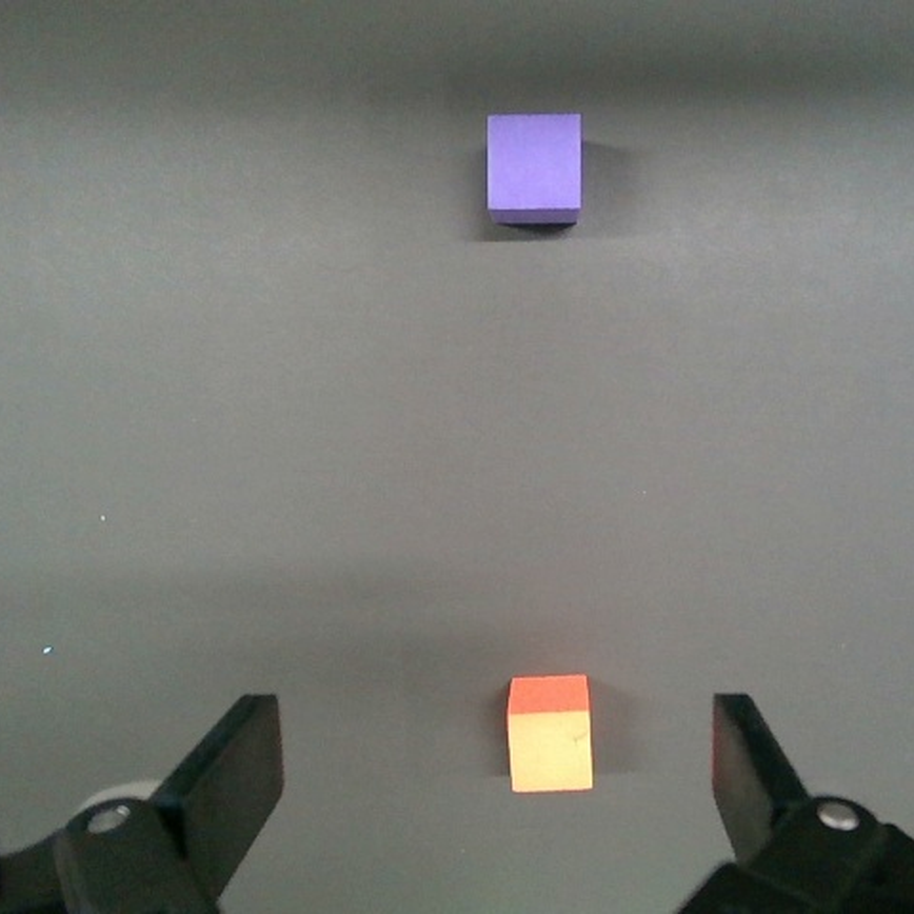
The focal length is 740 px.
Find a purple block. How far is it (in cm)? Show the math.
Pixel: (532, 147)
Endpoints: (488, 169), (579, 169)
Size in the image = 579 - 488 = 91 px
Actual size ~ 6.0 cm
Distance from the camera = focal length * actual size / size in the image = 740 * 6.0 / 91 = 48.8 cm
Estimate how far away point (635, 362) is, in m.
0.551
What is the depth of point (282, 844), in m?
0.617
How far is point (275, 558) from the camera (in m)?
0.582
